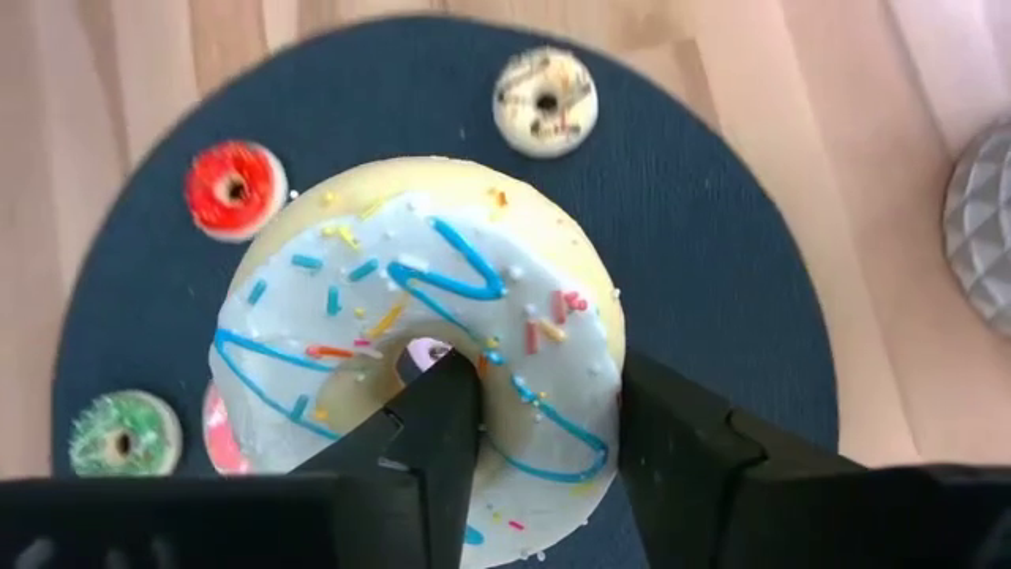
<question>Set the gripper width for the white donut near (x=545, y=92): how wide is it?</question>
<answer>Approx. 49 millimetres</answer>
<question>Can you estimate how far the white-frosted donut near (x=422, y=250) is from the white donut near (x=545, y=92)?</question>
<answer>Approx. 182 millimetres</answer>
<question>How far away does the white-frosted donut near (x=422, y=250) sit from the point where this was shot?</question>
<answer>Approx. 81 millimetres</answer>
